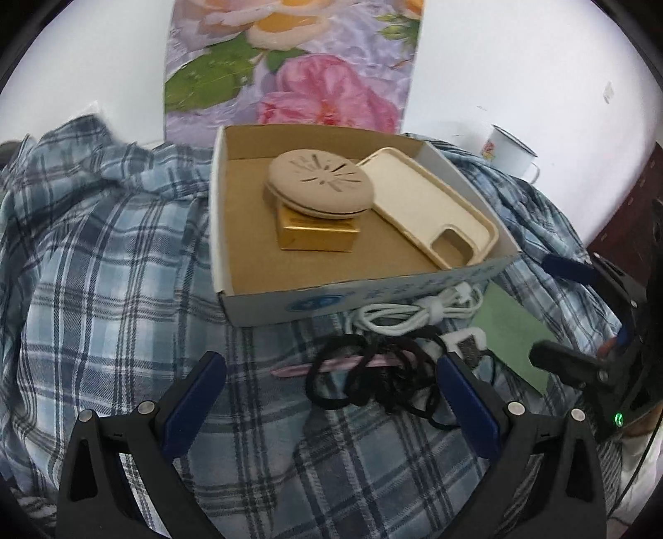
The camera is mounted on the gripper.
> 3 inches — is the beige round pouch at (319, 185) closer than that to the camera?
No
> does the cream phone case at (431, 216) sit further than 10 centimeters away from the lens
Yes
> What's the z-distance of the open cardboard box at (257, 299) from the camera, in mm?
111 millimeters
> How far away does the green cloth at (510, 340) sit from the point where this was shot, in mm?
165 millimeters
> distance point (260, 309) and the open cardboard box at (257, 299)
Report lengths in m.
0.011 meters
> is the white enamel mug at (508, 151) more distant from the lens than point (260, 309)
Yes
